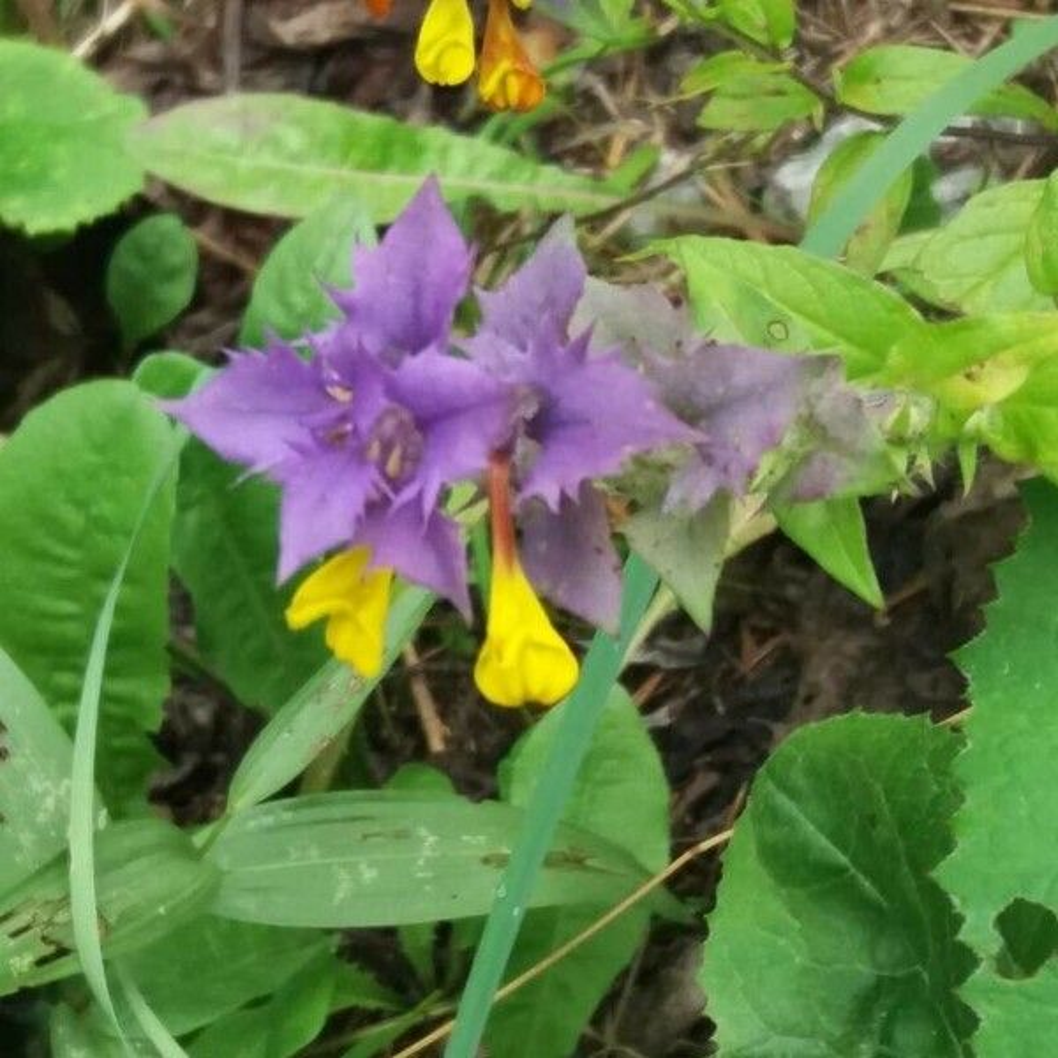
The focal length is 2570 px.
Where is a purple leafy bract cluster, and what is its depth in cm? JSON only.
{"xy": [489, 402], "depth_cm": 17.7}
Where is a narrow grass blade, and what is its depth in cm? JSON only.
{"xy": [85, 764], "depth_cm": 21.7}
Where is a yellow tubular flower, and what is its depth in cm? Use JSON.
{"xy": [517, 623], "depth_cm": 18.2}
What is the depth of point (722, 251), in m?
0.214
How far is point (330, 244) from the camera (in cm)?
26.9
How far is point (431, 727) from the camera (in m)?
0.287
